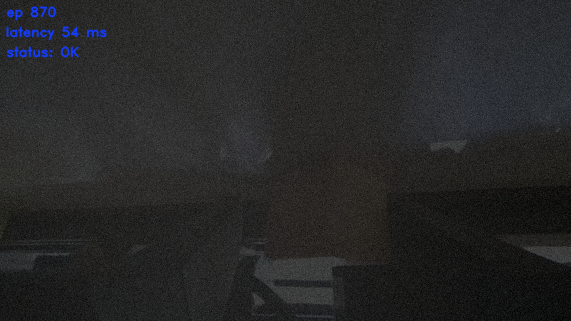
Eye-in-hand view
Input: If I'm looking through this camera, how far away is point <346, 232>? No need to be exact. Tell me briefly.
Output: Looking through the camera, point <346, 232> is about 8 centimetres away.
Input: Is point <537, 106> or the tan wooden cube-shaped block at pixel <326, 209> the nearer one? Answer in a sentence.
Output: Between point <537, 106> and the tan wooden cube-shaped block at pixel <326, 209>, the lens is nearest to point <537, 106>.
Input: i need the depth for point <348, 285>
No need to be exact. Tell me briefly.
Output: The distance from the camera to point <348, 285> is 13 centimetres.
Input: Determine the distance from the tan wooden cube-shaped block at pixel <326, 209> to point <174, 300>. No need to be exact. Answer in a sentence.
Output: The vector from the tan wooden cube-shaped block at pixel <326, 209> to point <174, 300> has a length of 5 centimetres.
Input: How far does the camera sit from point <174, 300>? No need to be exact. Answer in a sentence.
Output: By my estimate, point <174, 300> is 6 centimetres from the camera.
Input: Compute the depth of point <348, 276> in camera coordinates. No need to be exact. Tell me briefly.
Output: Point <348, 276> appears at a camera distance of 13 centimetres.
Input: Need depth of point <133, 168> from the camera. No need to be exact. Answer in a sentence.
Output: From where the picture was taken, point <133, 168> is about 10 centimetres away.
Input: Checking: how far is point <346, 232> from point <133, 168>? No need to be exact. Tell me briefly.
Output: Point <346, 232> and point <133, 168> sit about 7 centimetres from each other.
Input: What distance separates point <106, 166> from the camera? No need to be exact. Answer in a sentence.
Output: From the viewpoint of this photo, point <106, 166> is 10 centimetres away.
